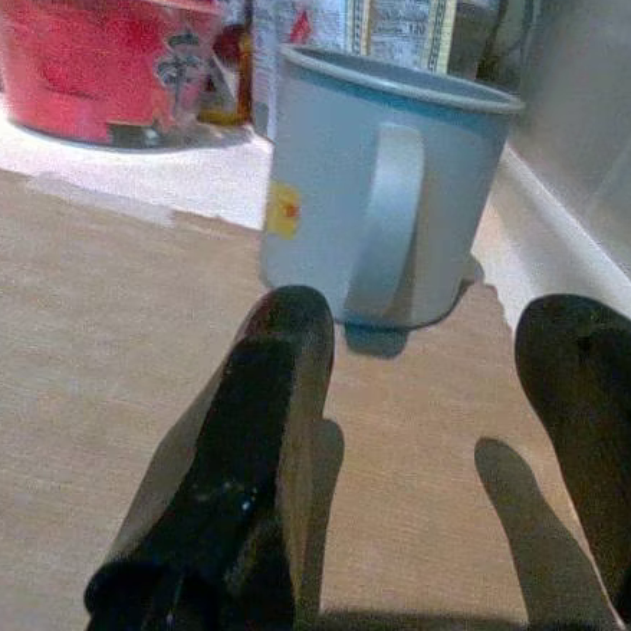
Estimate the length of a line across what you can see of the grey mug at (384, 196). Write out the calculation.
True span ~ 7.2 cm
Edges: (269, 170), (480, 219)
Span in pixels = sqrt((480 - 269)**2 + (219 - 170)**2) = 217 px
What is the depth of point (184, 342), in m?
0.17
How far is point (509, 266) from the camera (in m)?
0.27
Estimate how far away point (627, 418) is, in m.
0.07
